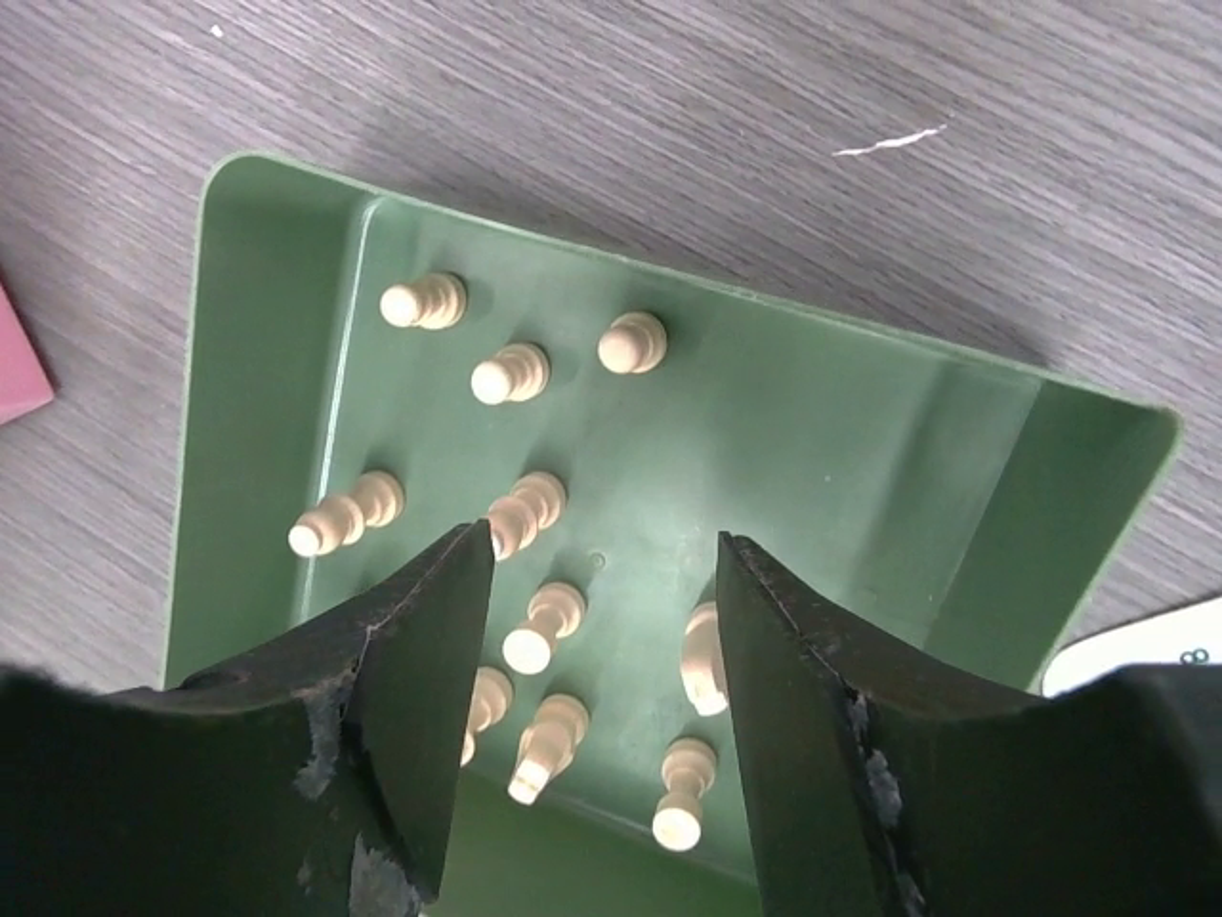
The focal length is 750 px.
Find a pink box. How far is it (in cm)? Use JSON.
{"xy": [23, 381], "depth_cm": 24.5}
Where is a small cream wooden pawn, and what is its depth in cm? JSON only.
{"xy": [690, 765], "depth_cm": 22.4}
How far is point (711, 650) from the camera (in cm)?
19.2
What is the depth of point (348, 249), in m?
0.213
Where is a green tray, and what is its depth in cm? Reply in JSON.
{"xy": [948, 488], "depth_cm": 19.5}
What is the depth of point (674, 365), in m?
0.203
